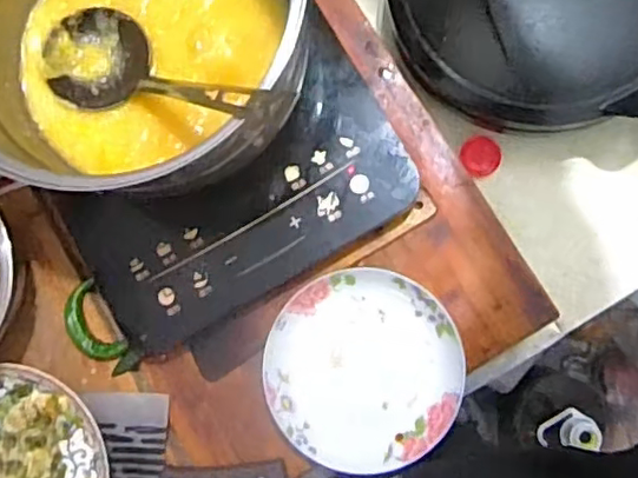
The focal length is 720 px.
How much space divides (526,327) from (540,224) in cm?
10.7

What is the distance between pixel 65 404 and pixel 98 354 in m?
0.05

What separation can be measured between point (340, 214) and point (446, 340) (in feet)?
0.48

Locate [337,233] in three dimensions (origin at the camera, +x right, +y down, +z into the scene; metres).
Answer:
(0.017, -0.005, 0.635)

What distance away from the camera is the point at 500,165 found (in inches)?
27.78

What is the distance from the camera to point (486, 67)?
639 millimetres

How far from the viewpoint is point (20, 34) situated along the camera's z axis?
639mm

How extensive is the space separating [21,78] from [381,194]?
0.34 metres

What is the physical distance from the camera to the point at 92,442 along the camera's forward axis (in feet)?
2.16

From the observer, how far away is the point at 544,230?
694 mm

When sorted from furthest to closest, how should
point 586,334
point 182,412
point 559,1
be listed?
1. point 586,334
2. point 182,412
3. point 559,1

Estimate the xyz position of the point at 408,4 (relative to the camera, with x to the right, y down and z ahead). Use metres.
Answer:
(0.082, -0.215, 0.647)

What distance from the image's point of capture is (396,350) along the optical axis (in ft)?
2.15

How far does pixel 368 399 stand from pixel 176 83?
333mm

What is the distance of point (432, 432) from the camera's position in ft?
2.07

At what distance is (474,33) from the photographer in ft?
2.08

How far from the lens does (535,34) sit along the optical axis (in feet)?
2.02

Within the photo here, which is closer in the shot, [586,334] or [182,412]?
[182,412]

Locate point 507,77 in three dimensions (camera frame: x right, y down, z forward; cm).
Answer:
(16.9, -14.5, 63.7)

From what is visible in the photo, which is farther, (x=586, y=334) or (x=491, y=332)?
(x=586, y=334)

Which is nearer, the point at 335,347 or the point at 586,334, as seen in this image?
the point at 335,347

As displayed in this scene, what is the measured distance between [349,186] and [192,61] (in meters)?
0.18

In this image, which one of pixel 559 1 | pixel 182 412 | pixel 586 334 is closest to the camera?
pixel 559 1
